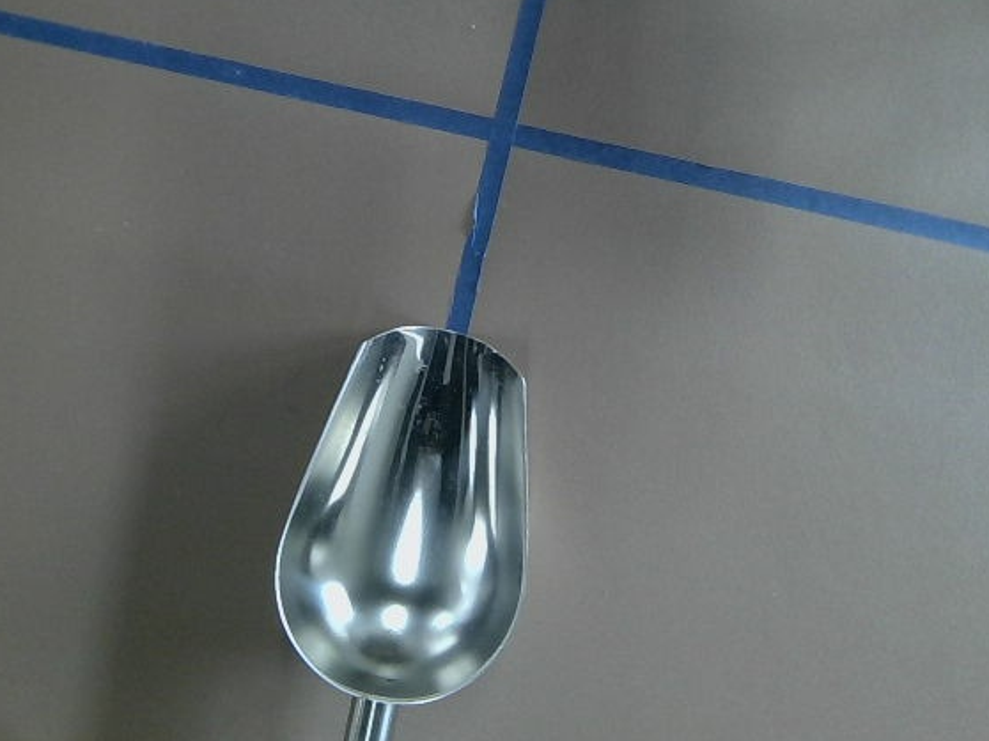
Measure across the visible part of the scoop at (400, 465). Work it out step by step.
Actual size ≈ 14.8 cm
Edge pixels: (400, 328), (400, 702)
Size in the image = 702 - 328 = 374 px
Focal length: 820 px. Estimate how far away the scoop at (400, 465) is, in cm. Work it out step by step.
Distance from the camera = focal length · actual size / size in the image = 820 · 14.8 / 374 = 32.4 cm
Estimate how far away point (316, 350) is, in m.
0.361
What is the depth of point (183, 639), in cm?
36.3
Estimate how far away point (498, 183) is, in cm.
36.0
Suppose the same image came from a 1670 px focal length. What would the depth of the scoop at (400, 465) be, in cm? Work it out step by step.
Distance from the camera = focal length · actual size / size in the image = 1670 · 14.8 / 374 = 66.1 cm
